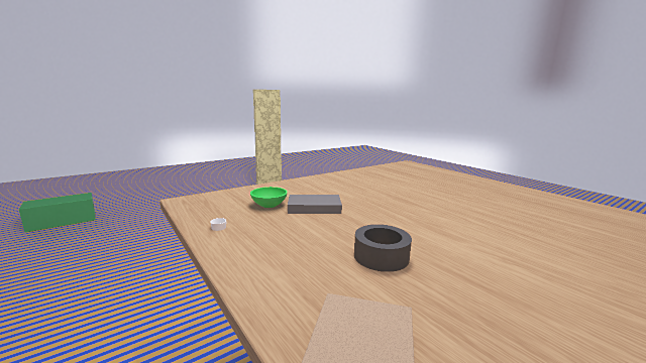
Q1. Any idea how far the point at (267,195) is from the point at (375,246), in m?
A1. 0.460

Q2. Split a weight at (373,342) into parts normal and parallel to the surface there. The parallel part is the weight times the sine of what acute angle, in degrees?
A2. 0

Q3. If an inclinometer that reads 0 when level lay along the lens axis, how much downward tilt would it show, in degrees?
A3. 16

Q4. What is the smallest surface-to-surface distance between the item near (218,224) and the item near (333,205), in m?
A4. 0.167

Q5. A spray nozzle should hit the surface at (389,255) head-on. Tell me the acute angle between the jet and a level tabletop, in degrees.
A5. 0

